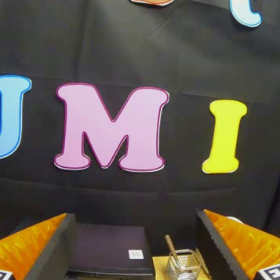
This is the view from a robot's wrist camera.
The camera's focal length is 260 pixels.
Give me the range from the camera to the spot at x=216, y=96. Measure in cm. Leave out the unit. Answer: 85.3
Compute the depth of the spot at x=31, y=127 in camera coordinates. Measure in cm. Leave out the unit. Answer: 75.0
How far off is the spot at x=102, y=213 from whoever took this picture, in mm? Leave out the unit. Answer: 846
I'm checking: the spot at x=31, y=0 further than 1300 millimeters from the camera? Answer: No
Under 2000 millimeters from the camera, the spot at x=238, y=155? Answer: Yes
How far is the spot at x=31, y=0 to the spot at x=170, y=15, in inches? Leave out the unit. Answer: 18.8
